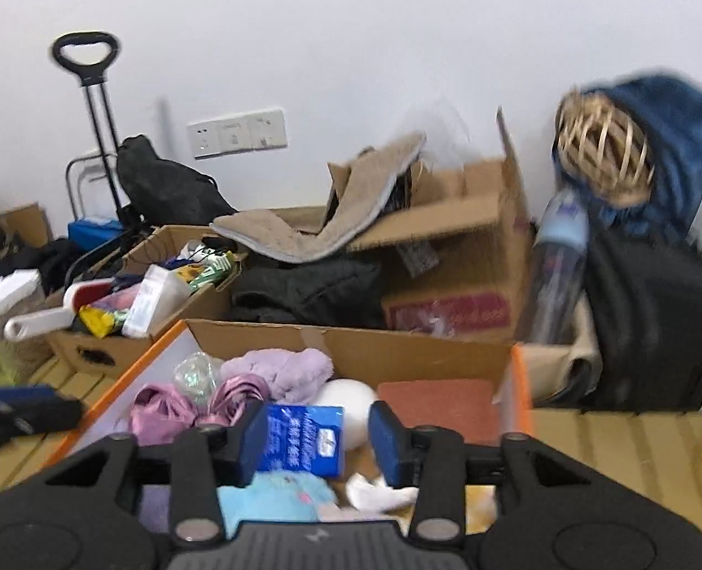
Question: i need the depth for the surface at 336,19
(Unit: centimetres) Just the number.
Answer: 71

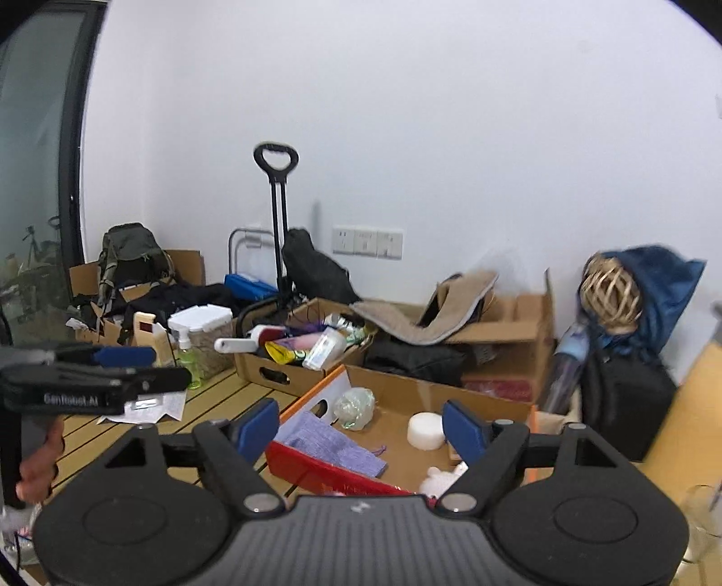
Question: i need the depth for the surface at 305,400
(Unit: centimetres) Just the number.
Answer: 47

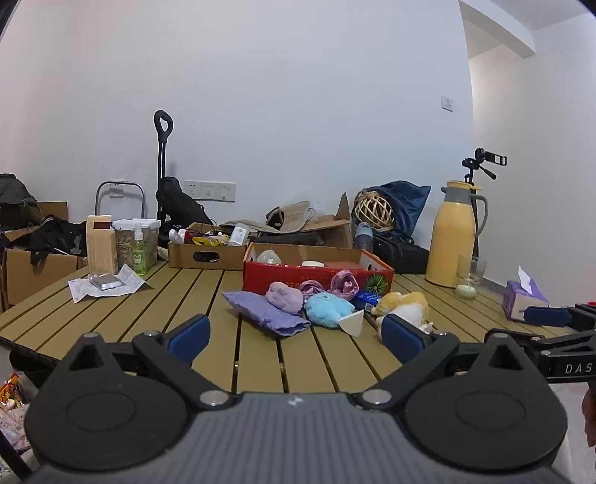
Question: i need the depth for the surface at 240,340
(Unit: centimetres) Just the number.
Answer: 38

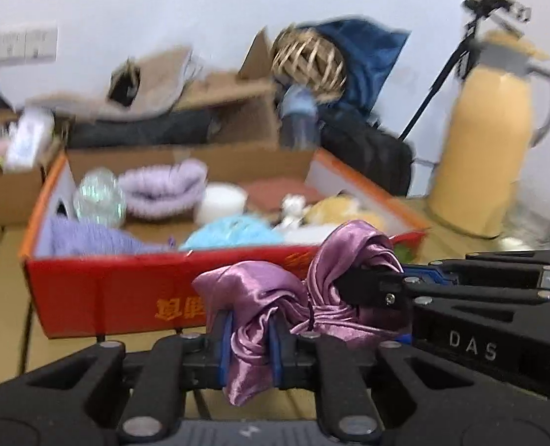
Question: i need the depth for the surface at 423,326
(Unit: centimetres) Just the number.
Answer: 12

